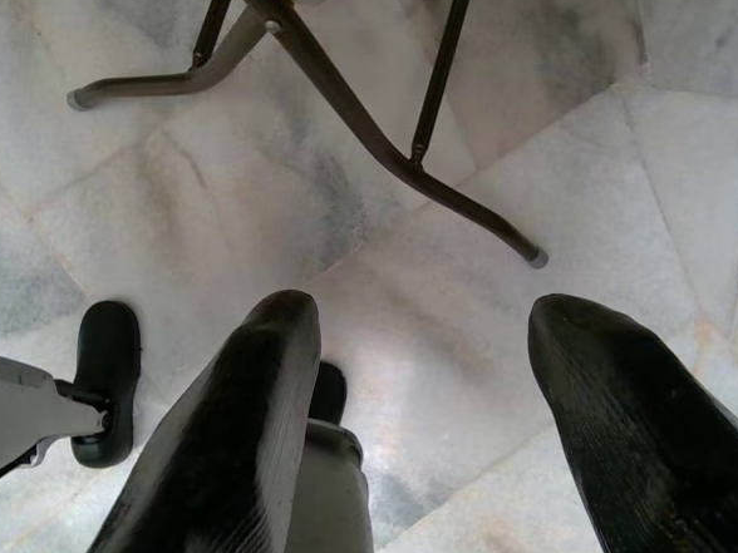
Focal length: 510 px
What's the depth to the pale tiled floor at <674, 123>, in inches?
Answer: about 27.0 inches
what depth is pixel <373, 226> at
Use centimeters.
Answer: about 65.1 centimeters
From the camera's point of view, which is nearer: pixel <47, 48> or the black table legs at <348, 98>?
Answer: the black table legs at <348, 98>
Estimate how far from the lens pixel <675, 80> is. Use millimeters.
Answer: about 692 millimeters
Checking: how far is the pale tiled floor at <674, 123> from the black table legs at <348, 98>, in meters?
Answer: about 0.528 meters
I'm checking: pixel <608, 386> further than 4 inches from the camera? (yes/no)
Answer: no
